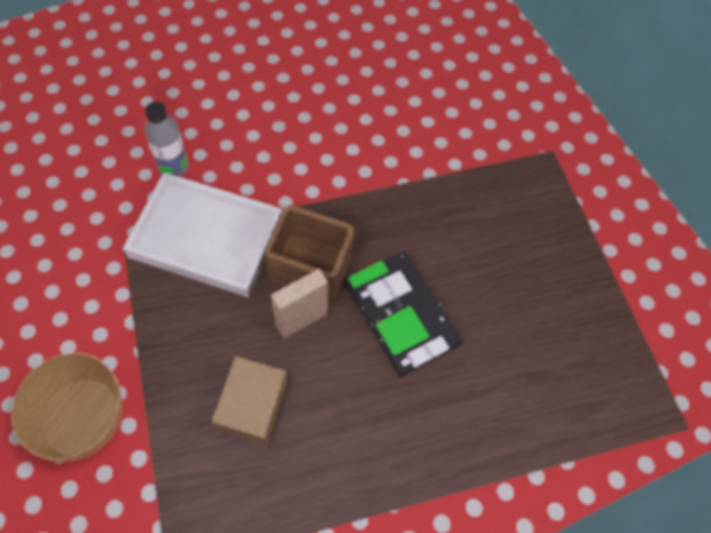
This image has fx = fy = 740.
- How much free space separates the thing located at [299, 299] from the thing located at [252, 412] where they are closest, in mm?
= 56
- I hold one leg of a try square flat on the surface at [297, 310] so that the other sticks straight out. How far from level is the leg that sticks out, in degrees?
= 1
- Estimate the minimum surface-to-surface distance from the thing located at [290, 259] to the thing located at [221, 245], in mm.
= 13
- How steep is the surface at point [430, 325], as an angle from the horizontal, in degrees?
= 0
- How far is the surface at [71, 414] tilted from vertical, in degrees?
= 90
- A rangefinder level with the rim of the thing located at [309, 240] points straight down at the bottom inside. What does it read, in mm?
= 73
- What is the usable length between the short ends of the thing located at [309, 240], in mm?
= 90
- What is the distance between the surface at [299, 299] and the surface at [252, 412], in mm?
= 151
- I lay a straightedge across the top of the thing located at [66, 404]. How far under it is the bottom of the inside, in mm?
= 65
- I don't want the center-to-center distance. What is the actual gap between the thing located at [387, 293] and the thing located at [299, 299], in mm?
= 44
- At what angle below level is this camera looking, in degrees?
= 65
